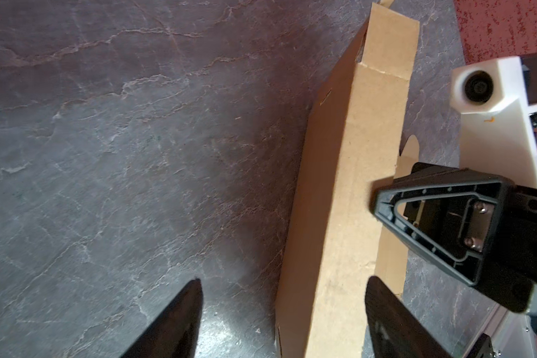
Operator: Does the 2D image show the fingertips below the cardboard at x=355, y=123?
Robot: yes
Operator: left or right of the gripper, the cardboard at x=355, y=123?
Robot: right
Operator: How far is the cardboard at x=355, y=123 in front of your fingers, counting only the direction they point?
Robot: around 72 mm
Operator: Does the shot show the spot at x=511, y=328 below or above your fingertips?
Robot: below
